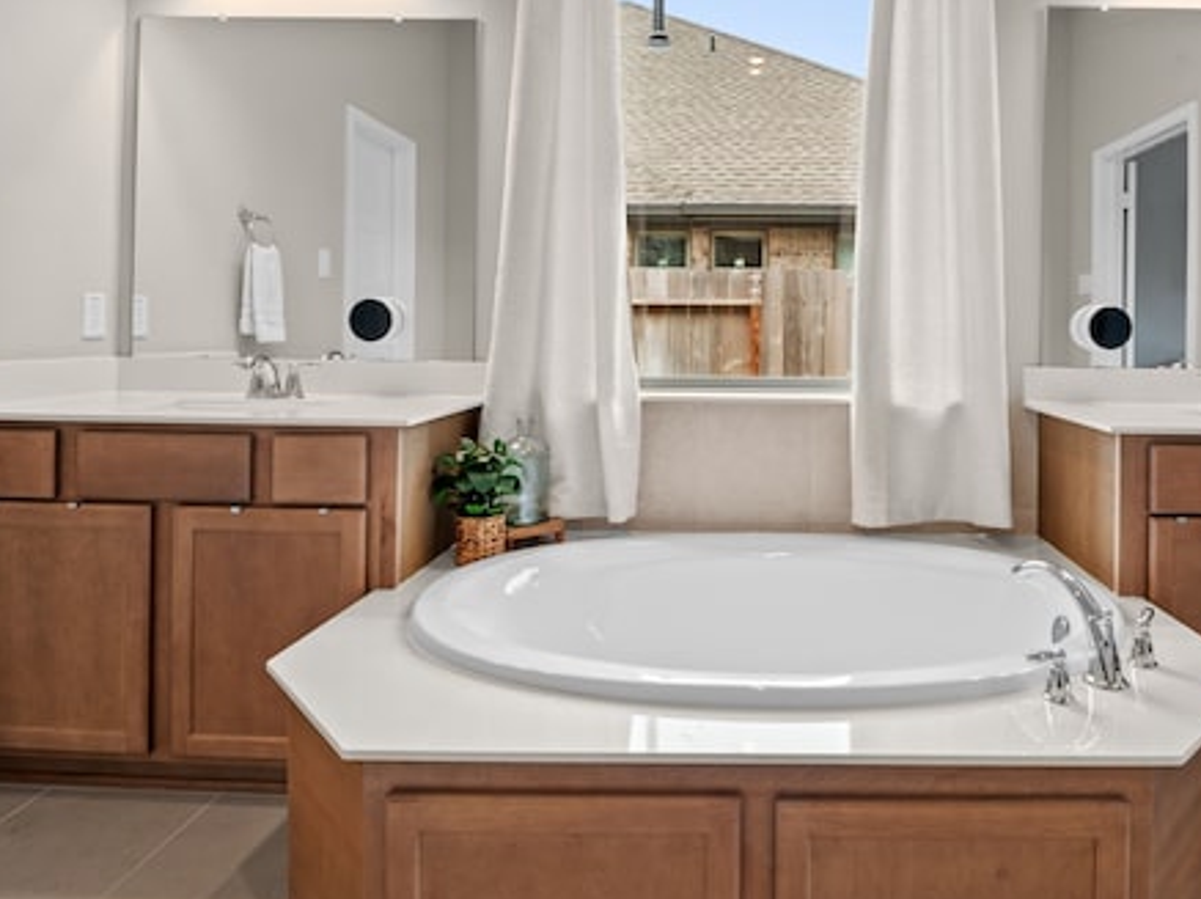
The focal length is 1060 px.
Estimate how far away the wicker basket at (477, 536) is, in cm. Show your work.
Edge pixels: (454, 539), (507, 539)
True size ≈ 12.9 cm
Apparent size = 507 − 454 = 53 px
Depth = focal length × true size / apparent size = 1060 × 12.9 / 53 = 258.0 cm
